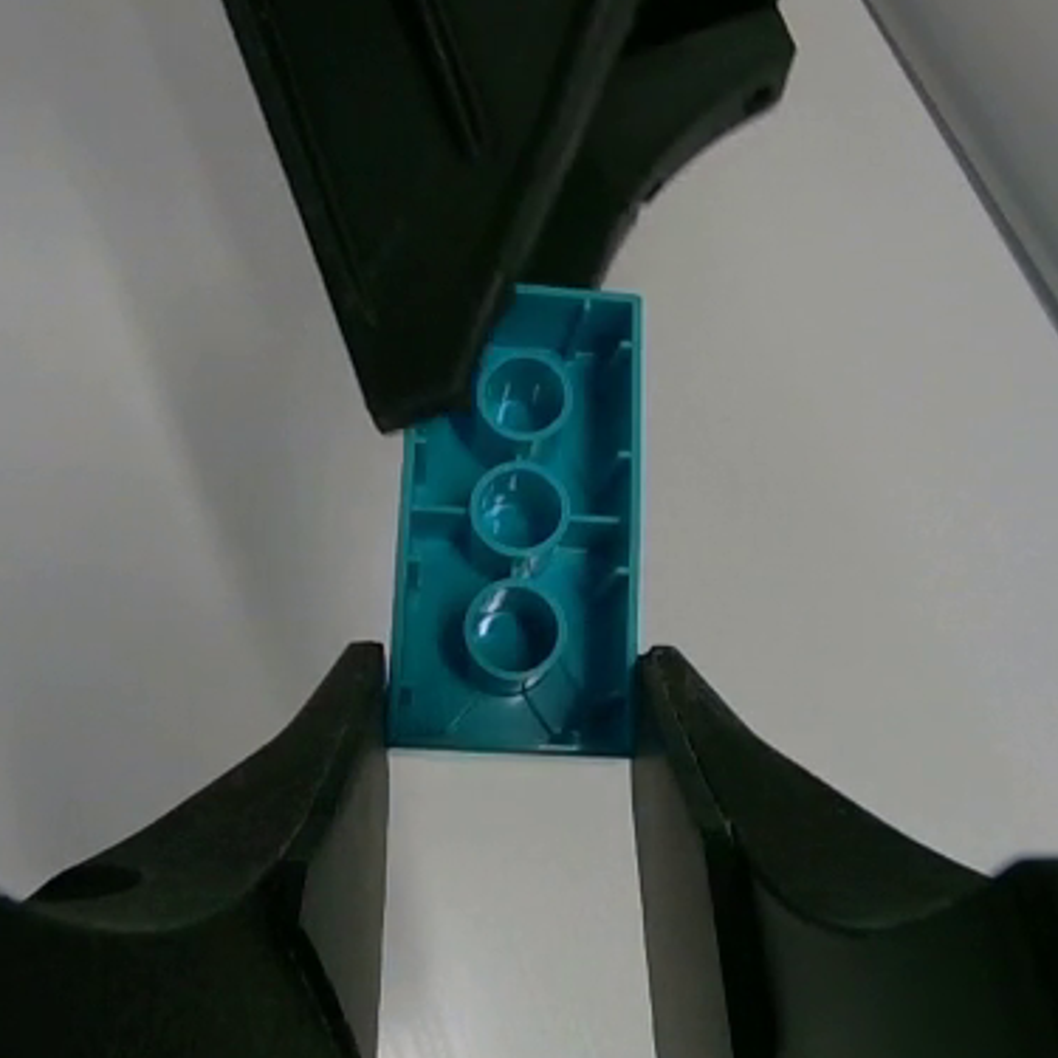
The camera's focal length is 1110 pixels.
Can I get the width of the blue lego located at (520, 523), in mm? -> 31 millimeters
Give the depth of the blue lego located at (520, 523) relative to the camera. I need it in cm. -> 15.0 centimeters
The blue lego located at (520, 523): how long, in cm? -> 6.3 centimeters
